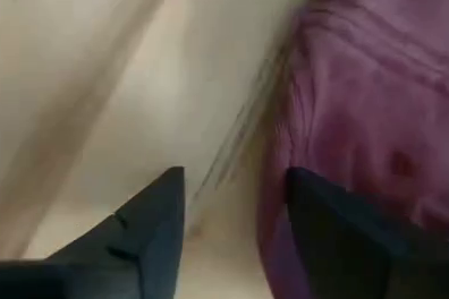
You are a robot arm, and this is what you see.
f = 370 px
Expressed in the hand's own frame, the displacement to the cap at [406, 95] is 55 mm to the right, 20 mm up and 20 mm forward.
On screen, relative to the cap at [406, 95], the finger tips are lower.
